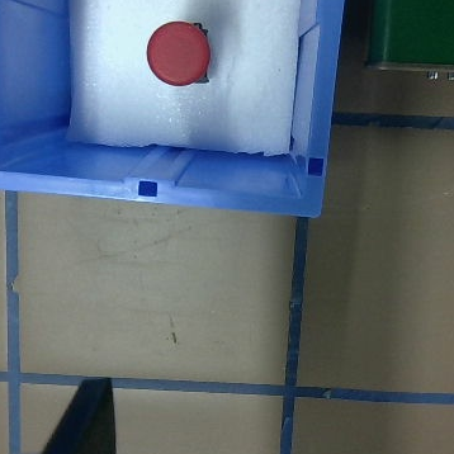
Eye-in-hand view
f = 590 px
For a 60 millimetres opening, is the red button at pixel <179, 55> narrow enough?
Yes
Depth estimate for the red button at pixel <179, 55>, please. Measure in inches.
13.9
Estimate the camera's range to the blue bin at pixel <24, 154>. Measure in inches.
14.7
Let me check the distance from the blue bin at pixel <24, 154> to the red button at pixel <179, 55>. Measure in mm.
118
